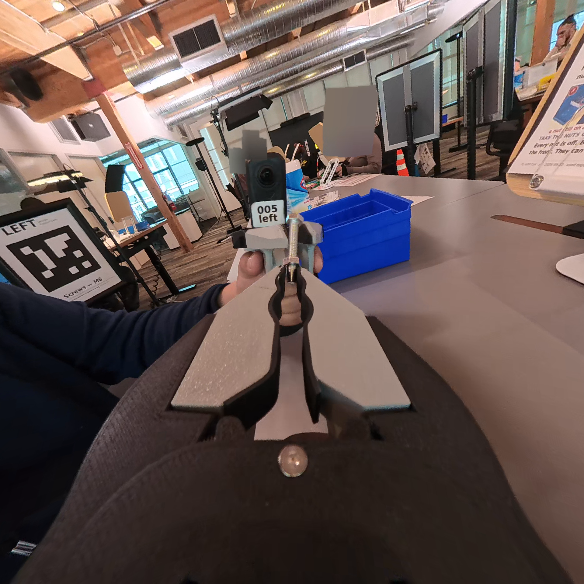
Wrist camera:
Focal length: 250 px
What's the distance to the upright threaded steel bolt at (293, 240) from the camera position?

Estimated at 15.2 centimetres.

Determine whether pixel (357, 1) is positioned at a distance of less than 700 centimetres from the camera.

yes

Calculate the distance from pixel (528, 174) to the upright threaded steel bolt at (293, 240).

Roughly 30.2 centimetres.

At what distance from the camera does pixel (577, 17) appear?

It's about 366.1 centimetres away.

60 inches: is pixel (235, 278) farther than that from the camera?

no

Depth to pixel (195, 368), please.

Estimated at 7.3 centimetres.

